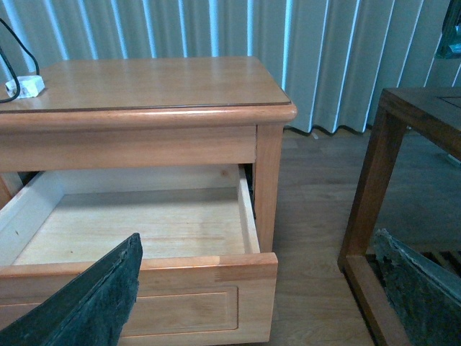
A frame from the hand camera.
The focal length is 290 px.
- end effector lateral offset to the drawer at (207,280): left by 32 millimeters
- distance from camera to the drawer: 282 millimeters
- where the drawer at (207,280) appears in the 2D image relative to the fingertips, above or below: below
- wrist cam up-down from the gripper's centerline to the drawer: down by 161 millimeters
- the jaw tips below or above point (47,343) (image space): above
